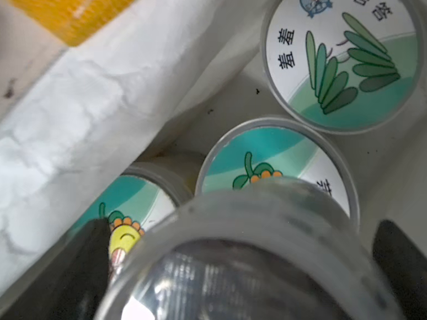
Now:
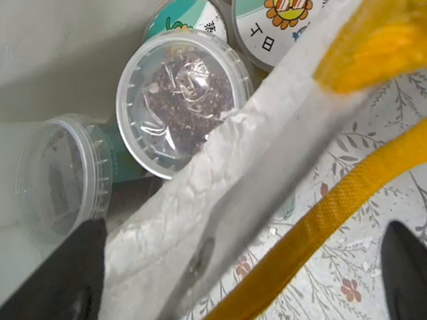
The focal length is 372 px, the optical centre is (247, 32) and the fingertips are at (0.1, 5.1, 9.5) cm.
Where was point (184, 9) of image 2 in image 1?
[127, 194]
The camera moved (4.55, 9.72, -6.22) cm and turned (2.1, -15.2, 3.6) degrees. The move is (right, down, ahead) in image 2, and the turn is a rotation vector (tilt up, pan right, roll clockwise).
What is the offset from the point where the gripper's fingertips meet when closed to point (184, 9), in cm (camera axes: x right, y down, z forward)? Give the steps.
Match in image 1: (127, 194)
Lens distortion: small
Without the rotation = (127, 194) rotated by (-2.1, 15.2, -3.6) degrees = (239, 207)
Shift in y = 207 − 9 = 198 px
Pixels from centre = 207 − 32 = 175 px
Depth = (focal length × move down − pixels from centre × move ahead) / shift = (372 × 9.72 − 175 × (-6.22)) / 198 = (3615.84 − (-1088.5)) / 198 = 4704.34 / 198 = 23.8 cm
Right of the camera = (x − centre x) × depth / focal length = (184 − 247) × 23.8 / 372 = -4.0 cm
Down from the camera = (y − centre y) × depth / focal length = (9 − 32) × 23.8 / 372 = -1.5 cm
Offset = (right, down, depth) − fingertips = (-4.0, -1.5, 23.8) − (0.1, 5.1, 9.5) = (-4.1, -6.6, 14.3) cm
Between the fingers? no
